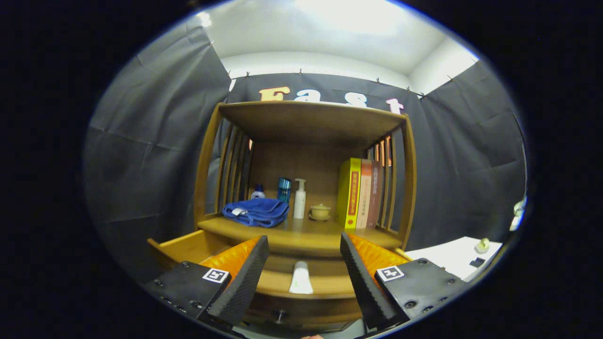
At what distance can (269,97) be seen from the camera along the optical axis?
1.08 meters

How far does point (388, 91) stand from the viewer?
3.707ft

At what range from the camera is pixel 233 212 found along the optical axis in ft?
1.31

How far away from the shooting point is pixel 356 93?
3.646 feet

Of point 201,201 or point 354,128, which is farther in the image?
point 354,128

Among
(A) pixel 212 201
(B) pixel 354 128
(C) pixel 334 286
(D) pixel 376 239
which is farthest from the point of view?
(A) pixel 212 201

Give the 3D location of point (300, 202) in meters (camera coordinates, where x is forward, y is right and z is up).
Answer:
(0.608, -0.022, -0.122)

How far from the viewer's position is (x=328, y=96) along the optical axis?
1.10 metres

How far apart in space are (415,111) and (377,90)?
433 mm

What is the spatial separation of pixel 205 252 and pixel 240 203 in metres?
0.22

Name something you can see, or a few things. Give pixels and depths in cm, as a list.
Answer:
- pale tube (300, 278): 26.4 cm
- drawer (188, 247): 24.0 cm
- blue towel (256, 212): 42.2 cm
- pump bottle (299, 198): 60.9 cm
- lidded cup (320, 212): 57.0 cm

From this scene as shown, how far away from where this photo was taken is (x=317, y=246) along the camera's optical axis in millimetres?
305

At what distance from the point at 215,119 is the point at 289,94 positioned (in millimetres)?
942

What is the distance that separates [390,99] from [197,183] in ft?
5.14

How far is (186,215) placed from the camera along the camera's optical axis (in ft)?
2.47

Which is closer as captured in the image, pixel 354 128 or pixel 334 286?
pixel 334 286

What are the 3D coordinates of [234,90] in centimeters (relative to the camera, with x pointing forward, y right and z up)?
(109.1, -65.1, 88.9)

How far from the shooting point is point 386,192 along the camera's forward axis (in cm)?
44.0
